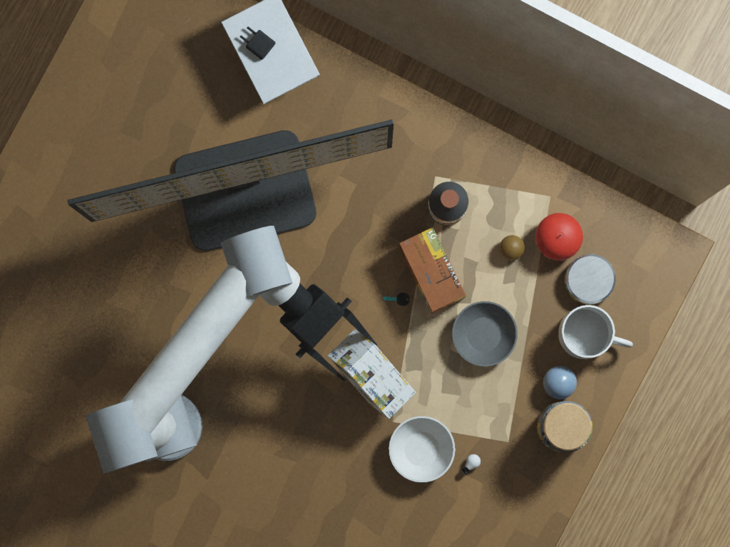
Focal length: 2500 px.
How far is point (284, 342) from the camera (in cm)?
425.8
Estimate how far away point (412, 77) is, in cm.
517.7
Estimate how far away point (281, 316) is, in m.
4.074
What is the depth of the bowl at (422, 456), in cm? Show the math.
True size ≈ 11.1 cm
Opposite edges: (422, 416), (422, 481)
Apparent size = 481 − 416 = 65 px
Depth = focal length × true size ÷ apparent size = 2500 × 11.1 ÷ 65 = 426.9 cm
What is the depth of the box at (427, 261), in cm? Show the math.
True size ≈ 12.9 cm
Opposite edges: (415, 236), (448, 305)
Apparent size = √((448 − 415)² + (305 − 236)²) = 76 px
Depth = focal length × true size ÷ apparent size = 2500 × 12.9 ÷ 76 = 424.3 cm
